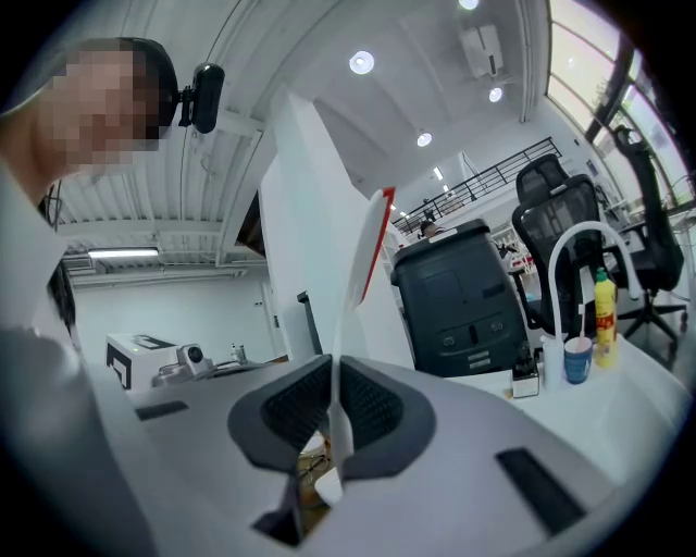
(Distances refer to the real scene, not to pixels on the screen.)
[request] How far is it from the point at column 335, row 199 over to the point at column 409, row 181?
[reply] 643.6 centimeters
[request] How far from the camera would you say the point at column 335, row 199 is?
[reply] 55.7 centimeters
[request] how far between the point at column 392, row 294 and the point at column 216, row 338
[reply] 387.9 centimeters
[request] Report the depth value at the point at column 216, row 338.
[reply] 287.9 centimeters
